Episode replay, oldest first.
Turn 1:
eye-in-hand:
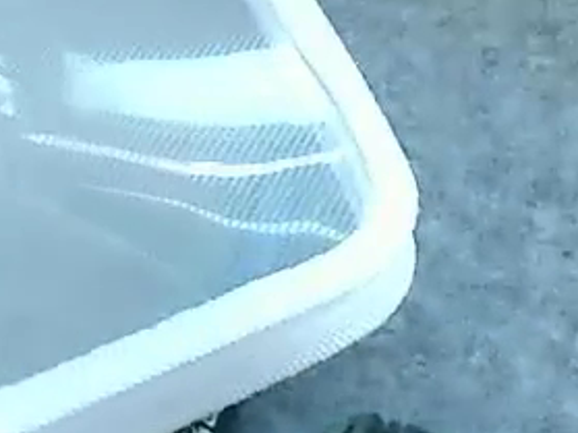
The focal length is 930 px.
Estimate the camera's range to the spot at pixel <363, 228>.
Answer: around 0.185 m
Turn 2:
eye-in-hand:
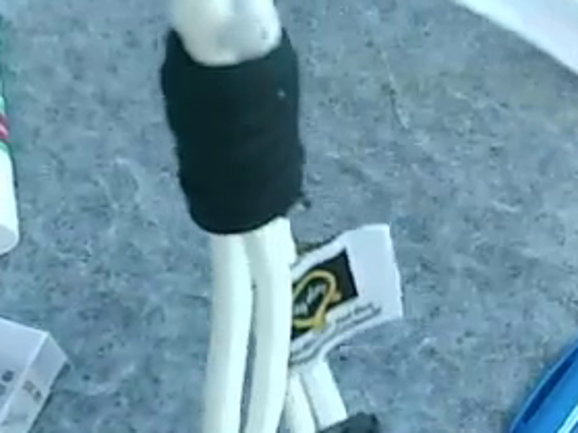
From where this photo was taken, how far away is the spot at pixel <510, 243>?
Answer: around 0.245 m
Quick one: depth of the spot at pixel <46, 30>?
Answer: around 0.275 m
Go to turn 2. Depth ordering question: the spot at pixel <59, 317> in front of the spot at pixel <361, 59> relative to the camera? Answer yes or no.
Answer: yes
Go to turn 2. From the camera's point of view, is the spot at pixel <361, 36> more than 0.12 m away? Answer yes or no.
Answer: yes
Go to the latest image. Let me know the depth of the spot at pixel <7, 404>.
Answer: around 0.208 m
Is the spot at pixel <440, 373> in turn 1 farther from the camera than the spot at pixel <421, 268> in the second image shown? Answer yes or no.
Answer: no
